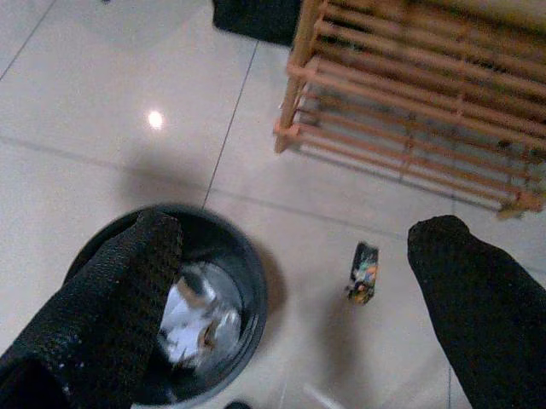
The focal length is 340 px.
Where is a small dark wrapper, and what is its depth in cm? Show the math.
Location: (364, 273)
Edges: (357, 301), (371, 245)
Size in pixels = sqrt((371 - 357)^2 + (301 - 245)^2) = 58 px
Real size: about 11.6 cm
Distance from the camera = focal length * real size / size in pixels = 340 * 11.6 / 58 = 68.0 cm
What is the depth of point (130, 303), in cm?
6.9
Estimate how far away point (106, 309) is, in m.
0.062
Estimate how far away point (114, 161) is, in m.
0.729
